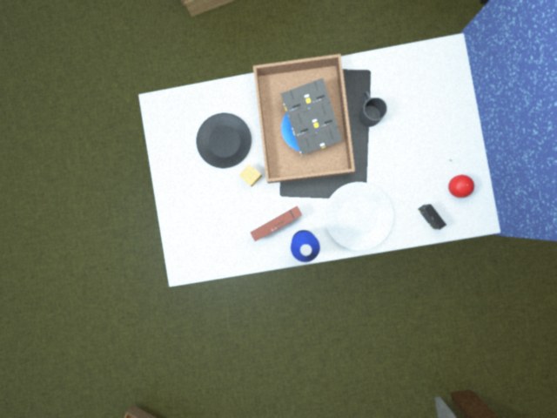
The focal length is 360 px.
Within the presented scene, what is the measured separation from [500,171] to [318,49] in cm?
139.5

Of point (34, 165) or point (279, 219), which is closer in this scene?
point (279, 219)

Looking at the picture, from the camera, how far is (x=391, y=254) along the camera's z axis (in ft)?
7.024

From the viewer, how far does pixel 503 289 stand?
2.105 metres

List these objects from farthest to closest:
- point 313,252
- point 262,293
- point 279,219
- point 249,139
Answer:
point 262,293 > point 249,139 > point 279,219 > point 313,252

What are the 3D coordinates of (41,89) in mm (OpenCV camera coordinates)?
(-1495, -754, 2268)

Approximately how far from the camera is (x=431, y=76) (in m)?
1.277

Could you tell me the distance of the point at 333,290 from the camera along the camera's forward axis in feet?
7.067

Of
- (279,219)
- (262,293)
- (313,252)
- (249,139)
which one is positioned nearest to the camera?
(313,252)

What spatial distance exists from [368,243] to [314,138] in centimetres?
41.2

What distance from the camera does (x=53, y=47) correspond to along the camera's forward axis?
226.9cm

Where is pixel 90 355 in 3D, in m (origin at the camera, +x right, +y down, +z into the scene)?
(-1.163, 0.905, 2.221)

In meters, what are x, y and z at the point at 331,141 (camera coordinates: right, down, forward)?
(0.180, -0.230, 1.229)

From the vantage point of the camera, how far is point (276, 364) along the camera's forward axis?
2.163 m

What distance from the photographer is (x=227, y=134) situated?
1.305 metres

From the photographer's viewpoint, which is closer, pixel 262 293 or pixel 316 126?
pixel 316 126

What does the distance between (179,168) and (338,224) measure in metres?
0.611

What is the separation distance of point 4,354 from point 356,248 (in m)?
2.346

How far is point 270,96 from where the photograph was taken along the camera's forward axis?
1.299 meters

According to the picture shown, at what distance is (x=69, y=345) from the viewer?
2.229m

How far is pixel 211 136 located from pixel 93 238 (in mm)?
1369

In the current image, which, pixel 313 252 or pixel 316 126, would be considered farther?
pixel 316 126

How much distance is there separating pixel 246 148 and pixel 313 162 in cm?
24.5
